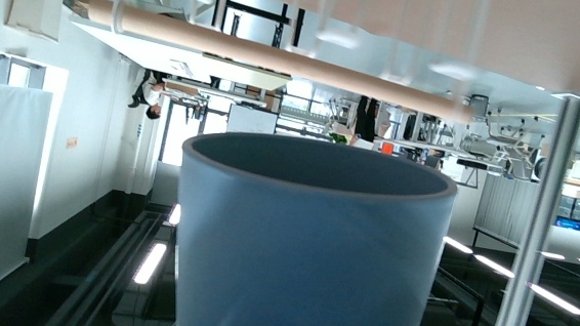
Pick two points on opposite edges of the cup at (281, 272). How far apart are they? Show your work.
Real span: about 6.6 cm
Edge pixels: (177, 272), (436, 272)
Span in the image = 436 - 177 = 259 px
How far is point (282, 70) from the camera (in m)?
0.254
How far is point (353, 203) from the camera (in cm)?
8.1
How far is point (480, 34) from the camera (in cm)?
59.9
